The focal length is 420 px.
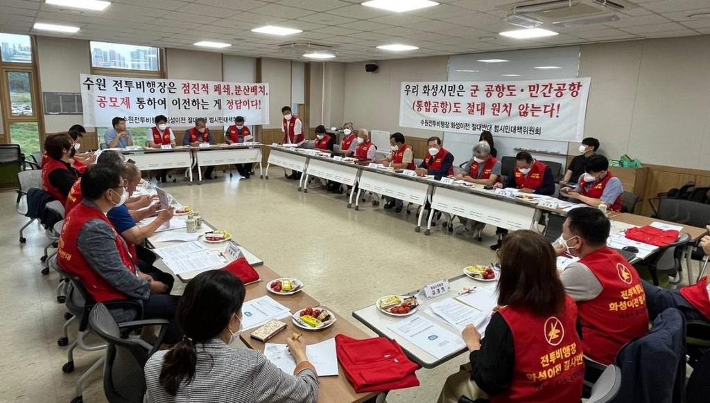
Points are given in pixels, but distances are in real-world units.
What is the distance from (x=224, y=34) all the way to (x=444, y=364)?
5.84m

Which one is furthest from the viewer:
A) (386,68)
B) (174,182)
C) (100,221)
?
(386,68)

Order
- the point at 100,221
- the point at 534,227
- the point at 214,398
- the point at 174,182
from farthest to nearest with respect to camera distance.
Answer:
1. the point at 174,182
2. the point at 534,227
3. the point at 100,221
4. the point at 214,398

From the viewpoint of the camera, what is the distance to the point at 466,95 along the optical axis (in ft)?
26.4

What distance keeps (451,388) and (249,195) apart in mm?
5968

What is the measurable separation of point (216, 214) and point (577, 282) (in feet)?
16.4

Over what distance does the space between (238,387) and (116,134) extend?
7505 millimetres

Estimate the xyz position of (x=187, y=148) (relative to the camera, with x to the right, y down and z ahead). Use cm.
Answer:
(-307, -97, 779)

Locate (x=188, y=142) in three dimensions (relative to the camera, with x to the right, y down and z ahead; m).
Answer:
(-3.25, -1.16, 8.33)

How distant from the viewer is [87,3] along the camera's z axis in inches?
187

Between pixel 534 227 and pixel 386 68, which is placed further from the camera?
pixel 386 68

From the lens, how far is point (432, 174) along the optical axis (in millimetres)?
6211

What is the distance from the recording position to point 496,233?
5512 mm

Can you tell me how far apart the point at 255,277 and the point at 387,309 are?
2.45 ft

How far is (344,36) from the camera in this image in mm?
6312

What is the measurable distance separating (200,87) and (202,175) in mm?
1820

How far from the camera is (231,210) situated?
616 cm

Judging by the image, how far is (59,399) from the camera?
7.51ft

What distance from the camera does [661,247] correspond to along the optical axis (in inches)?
122

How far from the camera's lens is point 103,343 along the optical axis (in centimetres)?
277

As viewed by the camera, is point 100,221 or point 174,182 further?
point 174,182

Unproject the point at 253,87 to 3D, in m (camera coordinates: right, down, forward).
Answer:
(-2.27, -2.55, 9.51)

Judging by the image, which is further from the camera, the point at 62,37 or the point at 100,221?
the point at 62,37
